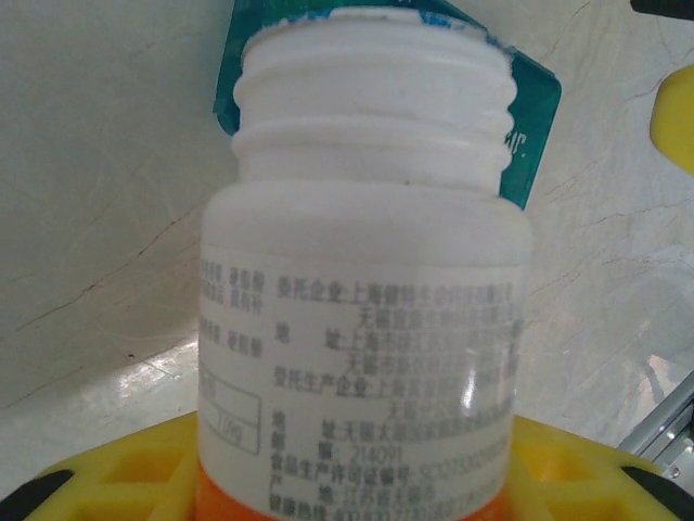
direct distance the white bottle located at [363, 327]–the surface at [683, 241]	270 mm.
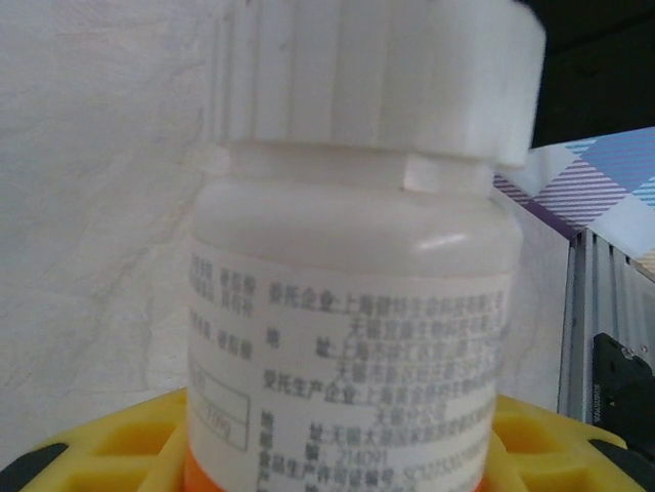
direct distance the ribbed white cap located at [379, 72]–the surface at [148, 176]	338 mm.
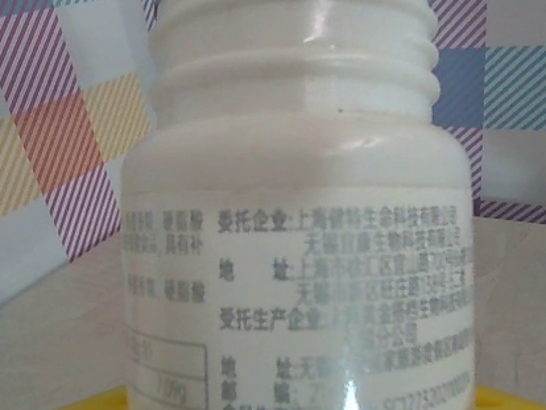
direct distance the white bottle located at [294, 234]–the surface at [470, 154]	582 mm.
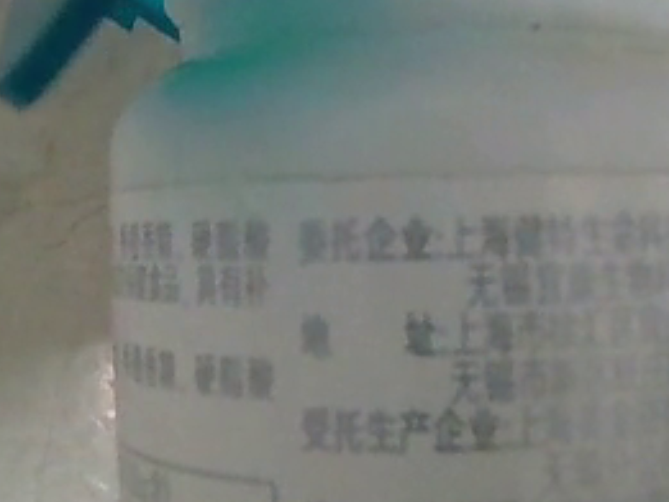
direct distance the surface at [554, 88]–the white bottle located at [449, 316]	13 mm.
